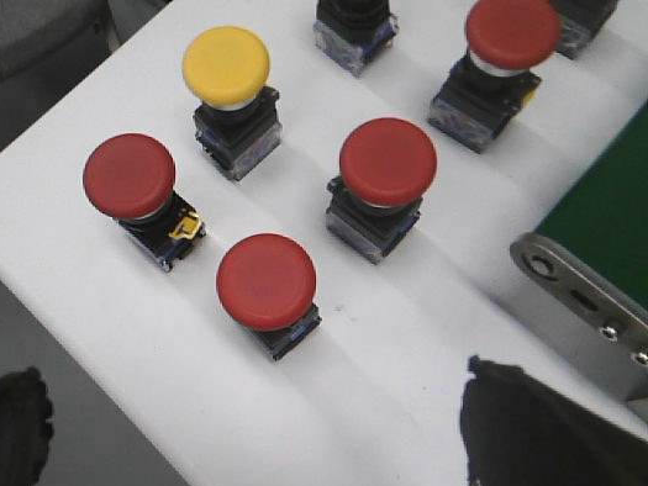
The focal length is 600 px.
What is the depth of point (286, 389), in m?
0.29
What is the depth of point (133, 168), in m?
0.25
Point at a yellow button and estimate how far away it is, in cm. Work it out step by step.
Pixel: (226, 61)
Edge pixels: (183, 66), (268, 66)
Size in the image = 268 - 183 = 85 px
Actual size ~ 3.6 cm
Depth = focal length * actual size / size in the image = 600 * 3.6 / 85 = 25.4 cm
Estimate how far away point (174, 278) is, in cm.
31.0
